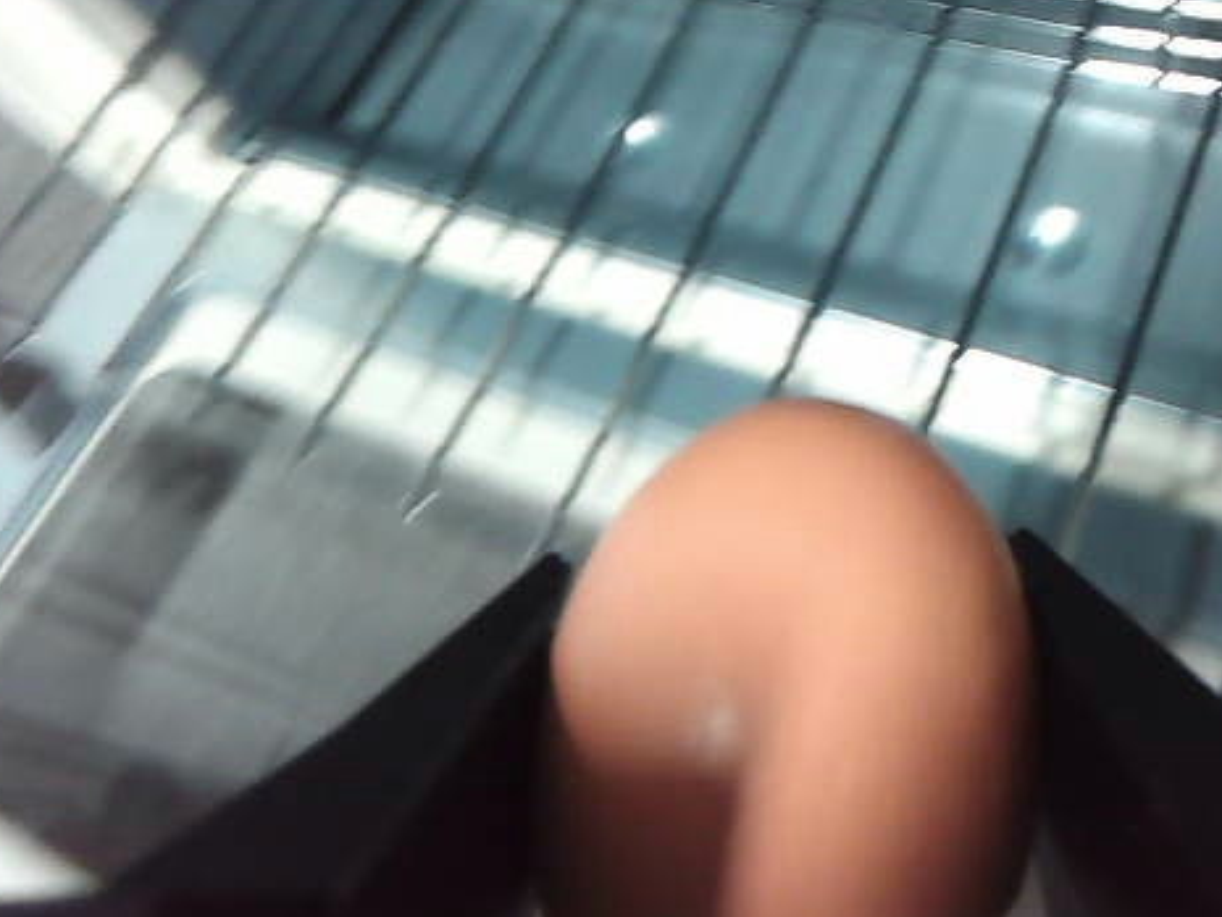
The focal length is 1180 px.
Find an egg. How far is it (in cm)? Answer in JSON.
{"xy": [792, 708], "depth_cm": 8.6}
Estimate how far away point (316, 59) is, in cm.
29.5
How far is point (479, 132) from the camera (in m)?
0.296
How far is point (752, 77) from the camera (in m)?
0.287
